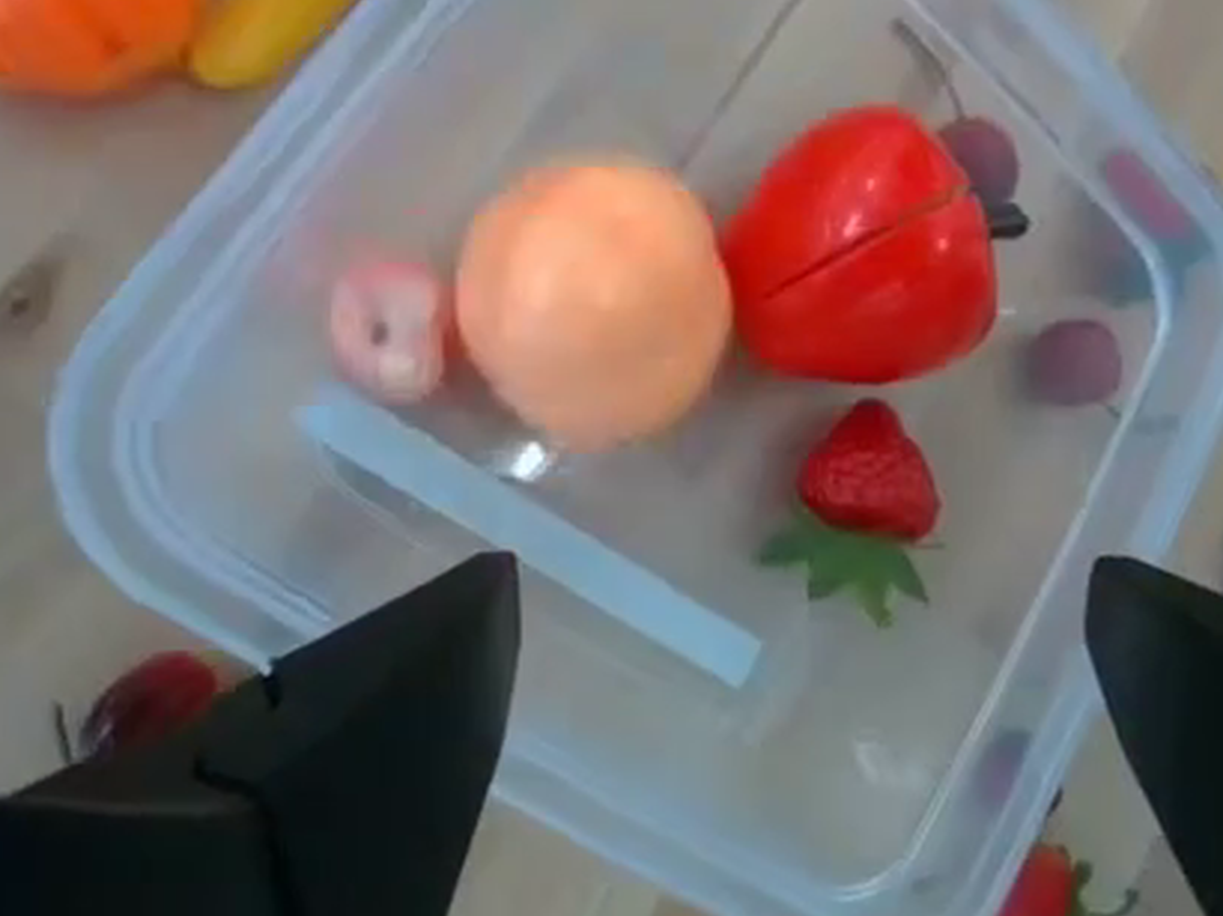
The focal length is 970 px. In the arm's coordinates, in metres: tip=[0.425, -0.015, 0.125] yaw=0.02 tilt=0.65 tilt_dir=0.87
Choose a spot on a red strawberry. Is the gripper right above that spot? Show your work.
Red strawberry: at (869, 493)
Where the gripper would land: (538, 573)
Offset right in the image ≈ 0.065 m
Offset up in the image ≈ 0.018 m
Image right, in the arm's axes = (cos(yaw), sin(yaw)) = (cos(0.02), sin(0.02)) = (1.000, 0.020)
Image up, in the arm's axes = (-sin(yaw), cos(yaw)) = (-0.020, 1.000)
Move = offset right × image right + offset up × image up = 0.065 × (1.000, 0.020) + 0.018 × (-0.020, 1.000) = (0.065, 0.019) m
New position = tip + move = (0.425, -0.015) + (0.065, 0.019) = (0.490, 0.004) m
Distance to move = √(0.065² + 0.019²) = 0.068 m
Lined up (within 0.02 m)? 0.068 ≥ 0.02, so no
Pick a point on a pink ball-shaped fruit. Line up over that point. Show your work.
Pink ball-shaped fruit: at (1075, 359)
Where the gripper would land: (538, 573)
Offset right in the image ≈ 0.137 m
Offset up in the image ≈ 0.054 m
Image right, in the arm's axes = (cos(yaw), sin(yaw)) = (cos(0.02), sin(0.02)) = (1.000, 0.020)
Image up, in the arm's axes = (-sin(yaw), cos(yaw)) = (-0.020, 1.000)
Move = offset right × image right + offset up × image up = 0.137 × (1.000, 0.020) + 0.054 × (-0.020, 1.000) = (0.136, 0.057) m
New position = tip + move = (0.425, -0.015) + (0.136, 0.057) = (0.561, 0.042) m
Distance to move = √(0.136² + 0.057²) = 0.147 m
Lined up already (within 0.02 m)? 0.147 ≥ 0.02, so no
